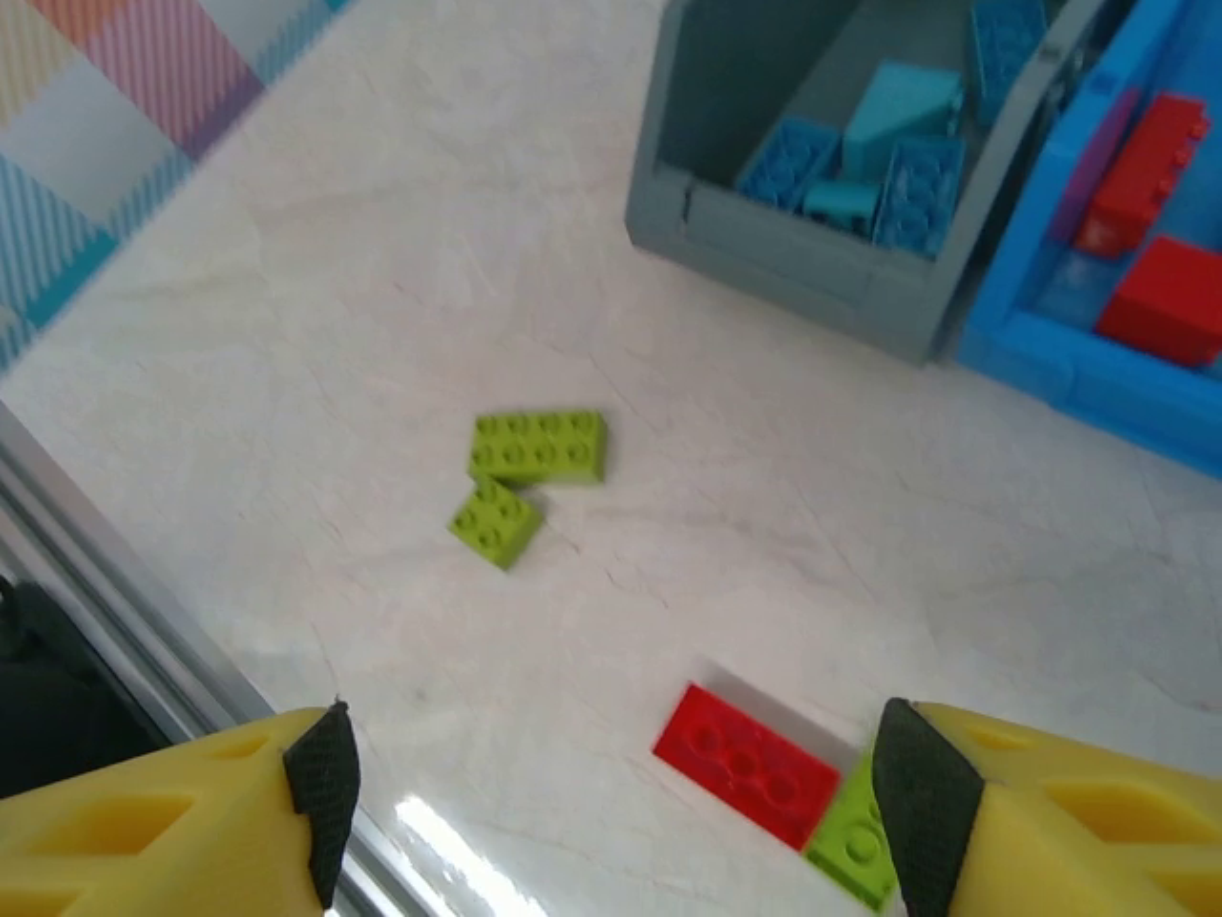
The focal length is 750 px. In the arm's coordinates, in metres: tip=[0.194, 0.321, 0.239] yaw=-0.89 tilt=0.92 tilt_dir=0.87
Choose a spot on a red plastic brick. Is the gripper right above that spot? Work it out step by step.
Red plastic brick: pixel (753, 768)
Going straight down, the gripper lands at: (751, 787)
Gap right in the image ~ 0.001 m
Gap up in the image ~ 0.006 m
Image right, in the arm's axes = (cos(yaw), sin(yaw)) = (cos(-0.89), sin(-0.89)) = (0.629, -0.777)
Image up, in the arm's axes = (-sin(yaw), cos(yaw)) = (0.777, 0.629)
Move = gap right * image right + gap up * image up = 0.001 * (0.629, -0.777) + 0.006 * (0.777, 0.629) = (0.005, 0.003) m
Target = tip + move = (0.194, 0.321) + (0.005, 0.003) = (0.199, 0.324) m
Distance to move = sqrt(0.005**2 + 0.003**2) = 0.006 m
Lined up (within 0.02 m)? 0.006 < 0.02, so yes
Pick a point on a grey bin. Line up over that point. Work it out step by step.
Grey bin: pixel (739, 65)
Going straight down, the gripper lands at: (751, 787)
Gap right in the image ~ 0.029 m
Gap up in the image ~ 0.314 m
Image right, in the arm's axes = (cos(yaw), sin(yaw)) = (cos(-0.89), sin(-0.89)) = (0.629, -0.777)
Image up, in the arm's axes = (-sin(yaw), cos(yaw)) = (0.777, 0.629)
Move = gap right * image right + gap up * image up = 0.029 * (0.629, -0.777) + 0.314 * (0.777, 0.629) = (0.262, 0.175) m
Target = tip + move = (0.194, 0.321) + (0.262, 0.175) = (0.456, 0.496) m
Distance to move = sqrt(0.262**2 + 0.175**2) = 0.315 m
Lined up before the move (within 0.02 m)? 0.315 >= 0.02, so no
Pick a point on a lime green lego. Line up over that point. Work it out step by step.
Lime green lego: pixel (493, 524)
Going straight down, the gripper lands at: (751, 787)
Gap right in the image ~ -0.106 m
Gap up in the image ~ 0.113 m
Image right, in the arm's axes = (cos(yaw), sin(yaw)) = (cos(-0.89), sin(-0.89)) = (0.629, -0.777)
Image up, in the arm's axes = (-sin(yaw), cos(yaw)) = (0.777, 0.629)
Move = gap right * image right + gap up * image up = -0.106 * (0.629, -0.777) + 0.113 * (0.777, 0.629) = (0.021, 0.153) m
Target = tip + move = (0.194, 0.321) + (0.021, 0.153) = (0.215, 0.474) m
Distance to move = sqrt(0.021**2 + 0.153**2) = 0.154 m
Lined up before the move (within 0.02 m)? 0.154 >= 0.02, so no
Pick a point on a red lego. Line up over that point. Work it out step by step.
Red lego: pixel (1135, 190)
Going straight down, the gripper lands at: (751, 787)
Gap right in the image ~ 0.179 m
Gap up in the image ~ 0.219 m
Image right, in the arm's axes = (cos(yaw), sin(yaw)) = (cos(-0.89), sin(-0.89)) = (0.629, -0.777)
Image up, in the arm's axes = (-sin(yaw), cos(yaw)) = (0.777, 0.629)
Move = gap right * image right + gap up * image up = 0.179 * (0.629, -0.777) + 0.219 * (0.777, 0.629) = (0.283, -0.001) m
Target = tip + move = (0.194, 0.321) + (0.283, -0.001) = (0.477, 0.320) m
Distance to move = sqrt(0.283**2 + (-0.001)**2) = 0.283 m
Lined up before the move (within 0.02 m)? 0.283 >= 0.02, so no
